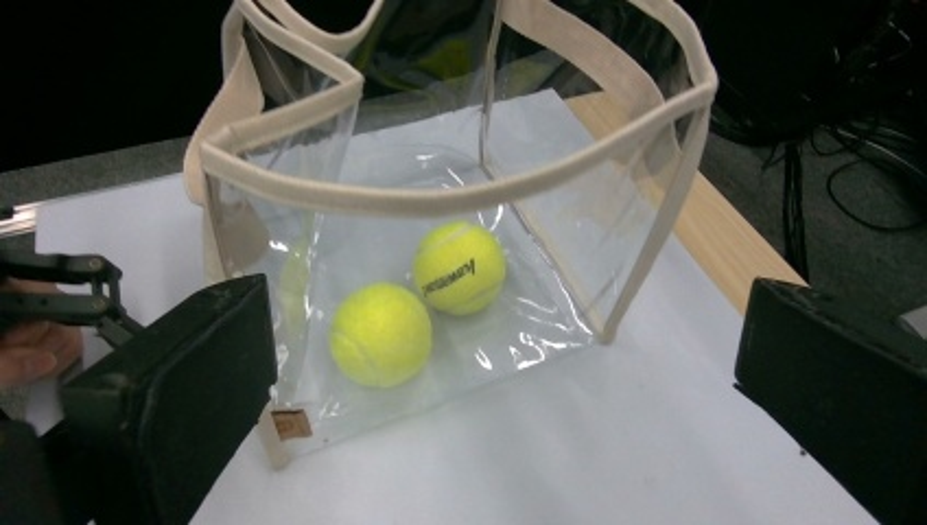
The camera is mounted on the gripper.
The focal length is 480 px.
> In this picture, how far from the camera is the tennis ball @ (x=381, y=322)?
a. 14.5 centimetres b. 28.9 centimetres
b
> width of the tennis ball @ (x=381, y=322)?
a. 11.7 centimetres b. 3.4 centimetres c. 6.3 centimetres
c
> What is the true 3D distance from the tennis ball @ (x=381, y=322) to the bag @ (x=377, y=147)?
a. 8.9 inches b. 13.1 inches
a
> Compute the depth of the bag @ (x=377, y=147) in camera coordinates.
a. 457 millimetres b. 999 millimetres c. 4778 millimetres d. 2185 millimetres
a
